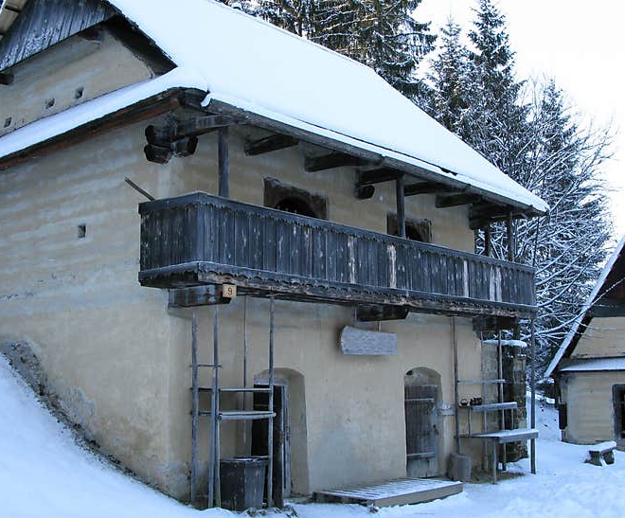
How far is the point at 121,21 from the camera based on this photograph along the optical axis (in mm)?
14652

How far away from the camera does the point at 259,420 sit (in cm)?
1443

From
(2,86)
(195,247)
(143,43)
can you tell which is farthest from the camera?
(2,86)

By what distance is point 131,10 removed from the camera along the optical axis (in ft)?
45.3

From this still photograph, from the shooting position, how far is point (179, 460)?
12569mm

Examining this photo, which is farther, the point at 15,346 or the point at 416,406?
the point at 416,406

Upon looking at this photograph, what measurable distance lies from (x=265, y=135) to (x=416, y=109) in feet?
25.9

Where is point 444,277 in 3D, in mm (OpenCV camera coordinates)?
(2542, 364, 16579)

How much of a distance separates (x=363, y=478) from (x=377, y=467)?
1.58ft

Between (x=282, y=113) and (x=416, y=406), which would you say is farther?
(x=416, y=406)

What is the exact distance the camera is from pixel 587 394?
24240 mm

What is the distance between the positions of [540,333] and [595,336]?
3873mm

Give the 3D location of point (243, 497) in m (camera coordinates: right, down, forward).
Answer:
(-0.96, 3.34, 12.09)

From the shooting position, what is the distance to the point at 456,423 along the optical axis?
18.5 metres

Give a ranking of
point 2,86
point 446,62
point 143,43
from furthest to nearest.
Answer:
point 446,62 → point 2,86 → point 143,43

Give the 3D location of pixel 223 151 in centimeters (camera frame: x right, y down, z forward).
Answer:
(-128, -156, 1251)

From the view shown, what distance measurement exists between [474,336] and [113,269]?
9161mm

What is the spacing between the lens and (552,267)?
95.1ft

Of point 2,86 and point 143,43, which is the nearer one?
point 143,43

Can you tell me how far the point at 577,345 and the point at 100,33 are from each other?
52.7 feet

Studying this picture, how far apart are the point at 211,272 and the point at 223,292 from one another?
0.40m

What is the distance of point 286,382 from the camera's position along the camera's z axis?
584 inches

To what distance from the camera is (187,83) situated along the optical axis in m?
11.6
